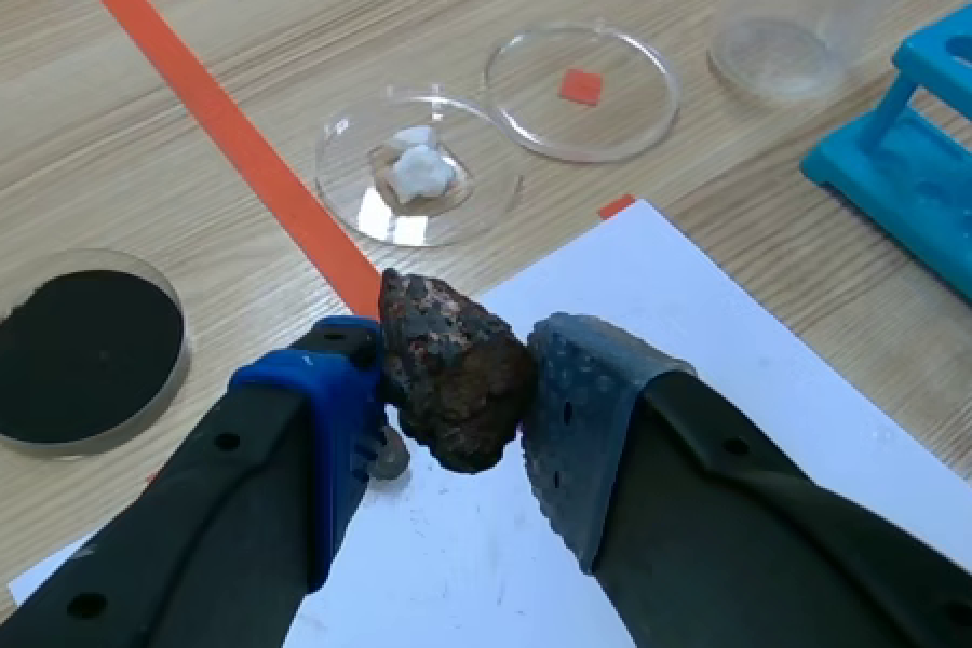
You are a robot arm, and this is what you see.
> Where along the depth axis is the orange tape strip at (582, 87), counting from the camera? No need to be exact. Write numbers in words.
forty-one centimetres
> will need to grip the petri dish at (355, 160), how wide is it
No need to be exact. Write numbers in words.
nine centimetres
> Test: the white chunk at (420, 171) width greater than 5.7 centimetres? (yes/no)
no
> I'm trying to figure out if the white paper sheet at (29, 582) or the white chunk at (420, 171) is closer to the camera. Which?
the white paper sheet
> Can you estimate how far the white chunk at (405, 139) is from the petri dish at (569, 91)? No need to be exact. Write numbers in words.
nine centimetres
